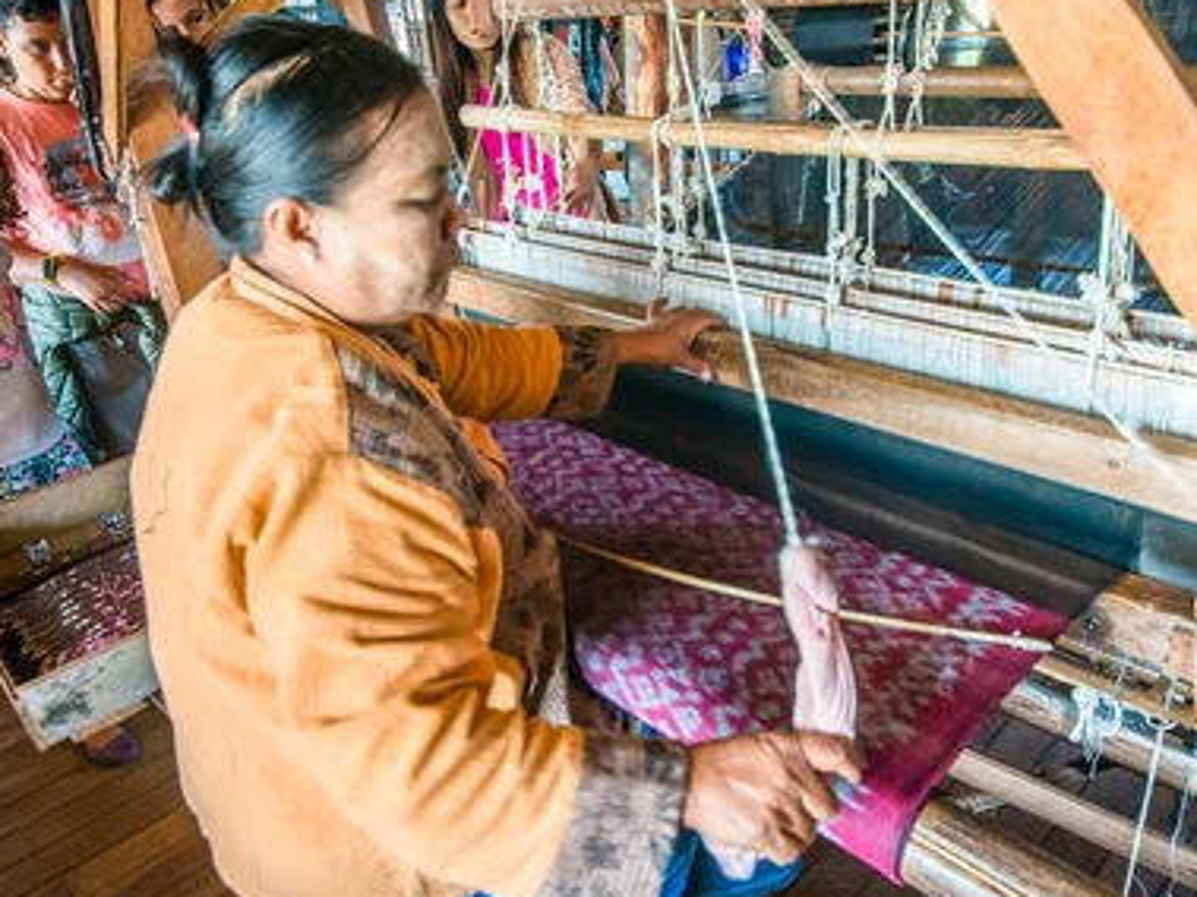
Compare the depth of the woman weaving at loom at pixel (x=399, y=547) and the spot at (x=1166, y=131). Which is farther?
The woman weaving at loom at pixel (x=399, y=547).

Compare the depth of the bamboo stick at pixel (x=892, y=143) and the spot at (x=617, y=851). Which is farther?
The bamboo stick at pixel (x=892, y=143).

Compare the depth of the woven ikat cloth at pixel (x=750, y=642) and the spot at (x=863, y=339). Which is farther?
The spot at (x=863, y=339).

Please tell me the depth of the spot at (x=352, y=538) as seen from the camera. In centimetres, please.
96.7 centimetres.

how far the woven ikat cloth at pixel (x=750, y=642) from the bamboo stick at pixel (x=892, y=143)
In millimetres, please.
648 millimetres.

